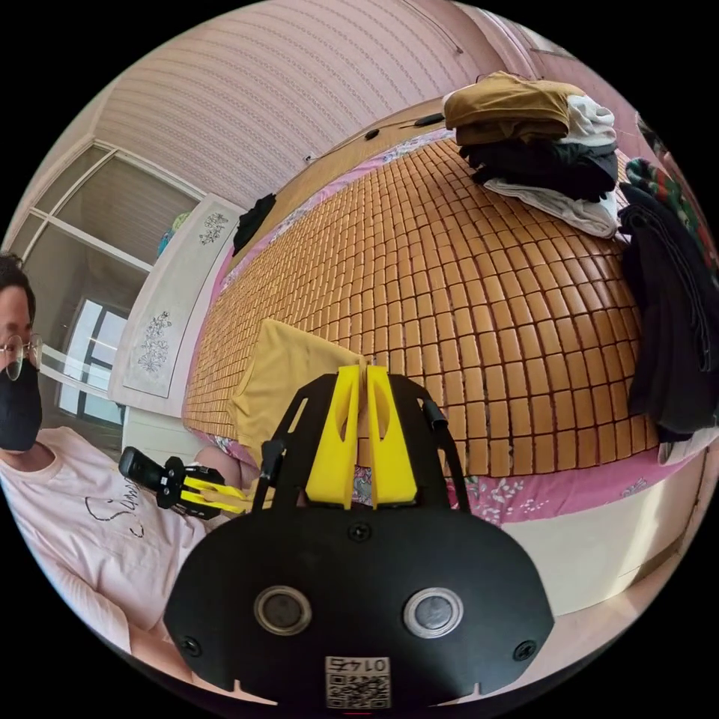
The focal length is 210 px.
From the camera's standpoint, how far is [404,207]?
1.105ft

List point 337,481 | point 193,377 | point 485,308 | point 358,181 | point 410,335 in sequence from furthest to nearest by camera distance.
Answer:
1. point 193,377
2. point 358,181
3. point 410,335
4. point 485,308
5. point 337,481

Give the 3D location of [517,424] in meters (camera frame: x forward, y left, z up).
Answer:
(0.161, -0.146, -0.053)

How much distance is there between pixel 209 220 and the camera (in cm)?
112.4

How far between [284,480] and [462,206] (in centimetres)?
40.6

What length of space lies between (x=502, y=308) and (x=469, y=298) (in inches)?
1.67

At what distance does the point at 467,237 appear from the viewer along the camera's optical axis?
0.24m

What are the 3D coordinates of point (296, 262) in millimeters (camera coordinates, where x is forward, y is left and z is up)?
(512, 177, 285)

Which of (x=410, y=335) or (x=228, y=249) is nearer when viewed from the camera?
(x=410, y=335)

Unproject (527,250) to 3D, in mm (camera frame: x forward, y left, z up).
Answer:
(187, -205, 145)

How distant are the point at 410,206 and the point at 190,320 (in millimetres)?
1386

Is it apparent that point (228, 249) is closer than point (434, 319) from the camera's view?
No

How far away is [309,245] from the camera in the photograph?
50.2 cm

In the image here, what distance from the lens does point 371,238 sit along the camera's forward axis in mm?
360

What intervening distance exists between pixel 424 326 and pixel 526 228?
0.21m

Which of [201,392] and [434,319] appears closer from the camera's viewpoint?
[434,319]

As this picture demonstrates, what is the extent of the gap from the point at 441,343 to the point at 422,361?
3.0cm

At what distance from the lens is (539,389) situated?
156 mm

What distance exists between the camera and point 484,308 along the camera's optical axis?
208 millimetres

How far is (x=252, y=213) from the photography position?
114.6 cm

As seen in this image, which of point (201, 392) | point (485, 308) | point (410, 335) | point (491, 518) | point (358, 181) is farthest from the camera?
point (201, 392)

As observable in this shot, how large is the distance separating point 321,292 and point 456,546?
0.42 m

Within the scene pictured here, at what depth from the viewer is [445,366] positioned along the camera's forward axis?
0.720 ft
